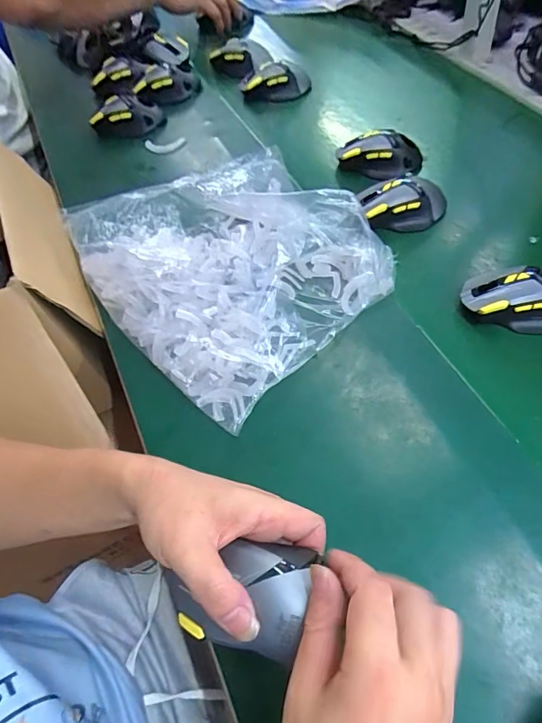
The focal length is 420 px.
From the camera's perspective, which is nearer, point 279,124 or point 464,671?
point 464,671

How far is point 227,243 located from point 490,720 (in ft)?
1.706

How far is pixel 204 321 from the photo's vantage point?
1.588ft

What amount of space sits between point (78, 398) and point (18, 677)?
0.245m

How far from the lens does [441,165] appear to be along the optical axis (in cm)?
66.8

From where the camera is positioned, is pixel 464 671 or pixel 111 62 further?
pixel 111 62

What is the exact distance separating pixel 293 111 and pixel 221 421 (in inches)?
24.72

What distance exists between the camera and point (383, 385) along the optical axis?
41.3cm

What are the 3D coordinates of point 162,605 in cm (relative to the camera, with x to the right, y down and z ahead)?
(-11.1, 26.3, 42.5)

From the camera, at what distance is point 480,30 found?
2.465ft

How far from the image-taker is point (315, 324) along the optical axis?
1.504 feet

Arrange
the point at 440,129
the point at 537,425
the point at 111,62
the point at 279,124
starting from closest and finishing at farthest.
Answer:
1. the point at 537,425
2. the point at 440,129
3. the point at 279,124
4. the point at 111,62

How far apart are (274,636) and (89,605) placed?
0.965 feet

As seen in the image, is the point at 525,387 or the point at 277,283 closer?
the point at 525,387

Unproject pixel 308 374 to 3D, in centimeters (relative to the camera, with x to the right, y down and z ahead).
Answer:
(4.2, 2.0, 42.7)

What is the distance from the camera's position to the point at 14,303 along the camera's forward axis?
45.5 centimetres

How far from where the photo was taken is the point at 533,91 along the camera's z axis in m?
0.699

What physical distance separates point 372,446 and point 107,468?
0.225 meters

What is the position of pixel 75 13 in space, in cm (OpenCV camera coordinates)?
(-33.5, -60.7, 94.7)

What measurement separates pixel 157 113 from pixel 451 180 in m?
0.488

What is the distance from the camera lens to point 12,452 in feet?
1.131

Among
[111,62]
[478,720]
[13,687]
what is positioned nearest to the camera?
[478,720]

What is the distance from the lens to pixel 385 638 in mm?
173
